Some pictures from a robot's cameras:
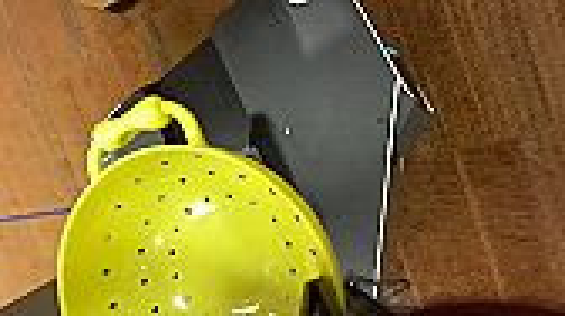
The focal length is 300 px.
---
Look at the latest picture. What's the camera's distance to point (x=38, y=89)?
1.160 m.
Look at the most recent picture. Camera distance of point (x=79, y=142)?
1.124 m.
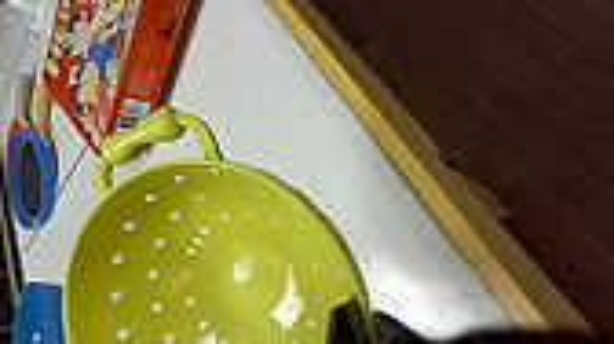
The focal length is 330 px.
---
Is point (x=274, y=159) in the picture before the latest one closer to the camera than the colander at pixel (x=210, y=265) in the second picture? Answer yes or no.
No.
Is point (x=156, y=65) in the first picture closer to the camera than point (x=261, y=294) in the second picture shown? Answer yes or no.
No.
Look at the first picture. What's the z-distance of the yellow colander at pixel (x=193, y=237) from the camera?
0.162 m.
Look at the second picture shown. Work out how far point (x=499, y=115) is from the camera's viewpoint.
0.875 m.
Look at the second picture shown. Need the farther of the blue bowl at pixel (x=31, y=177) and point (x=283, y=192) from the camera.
The blue bowl at pixel (x=31, y=177).
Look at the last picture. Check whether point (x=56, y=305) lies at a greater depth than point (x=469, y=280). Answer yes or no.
Yes.
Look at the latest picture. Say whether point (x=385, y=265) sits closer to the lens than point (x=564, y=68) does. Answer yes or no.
Yes.
